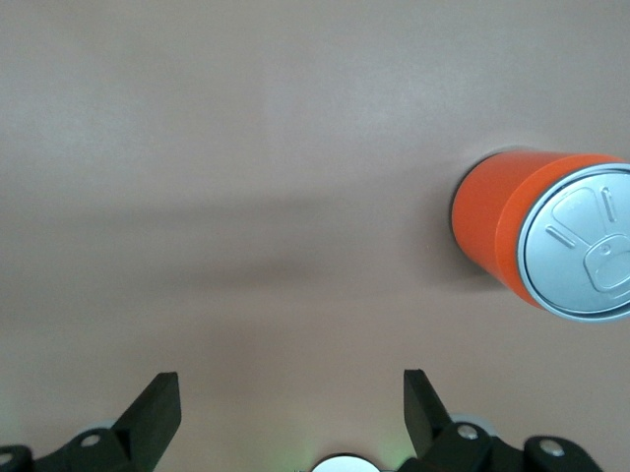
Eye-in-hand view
Compared with the spot at (560, 178), is the spot at (506, 329) closer to the camera? No
The spot at (467, 373) closer than 33 in to the lens? Yes
Can you tell how far the spot at (472, 150) is from the camera? (in inches) Digits only. 22.0
What's the range from the camera to the spot at (600, 205)? (in inches) Digits only. 14.5
